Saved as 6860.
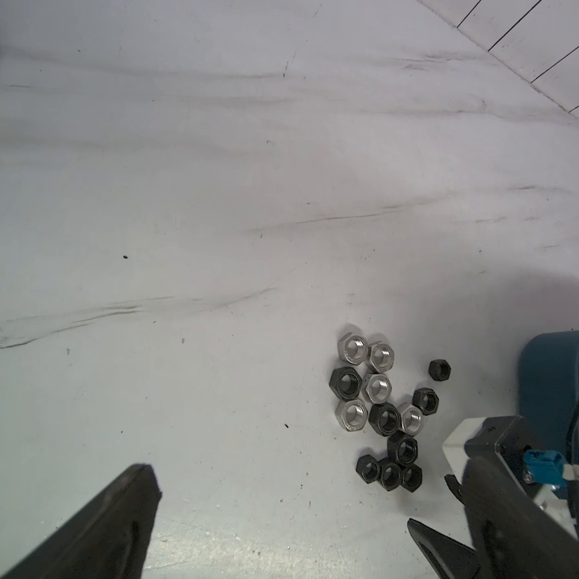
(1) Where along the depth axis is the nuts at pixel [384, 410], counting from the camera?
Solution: Around 28.0 cm
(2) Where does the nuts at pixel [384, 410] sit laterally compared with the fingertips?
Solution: Right 7.6 cm
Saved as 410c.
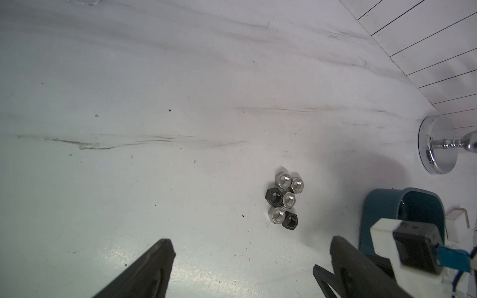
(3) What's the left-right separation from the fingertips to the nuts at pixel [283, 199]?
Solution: Right 6.0 cm
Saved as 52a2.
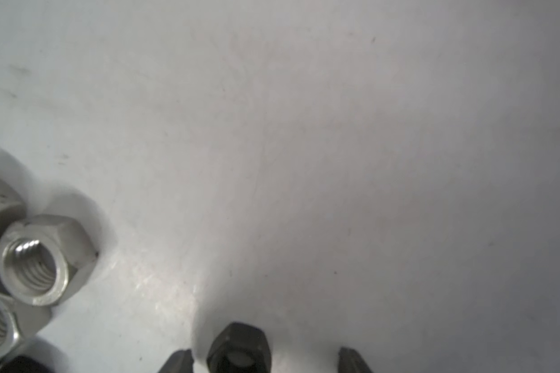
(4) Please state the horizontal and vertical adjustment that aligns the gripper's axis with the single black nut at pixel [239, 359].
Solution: Left 1.0 cm, up 0.3 cm
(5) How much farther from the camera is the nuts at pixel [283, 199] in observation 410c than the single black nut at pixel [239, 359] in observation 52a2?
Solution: 16.6 cm
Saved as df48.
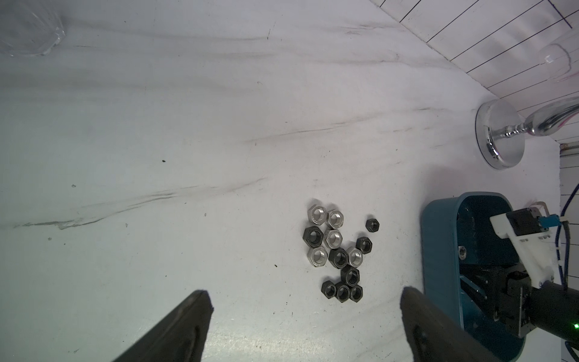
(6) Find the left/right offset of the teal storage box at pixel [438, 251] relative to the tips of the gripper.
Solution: Right 21.9 cm
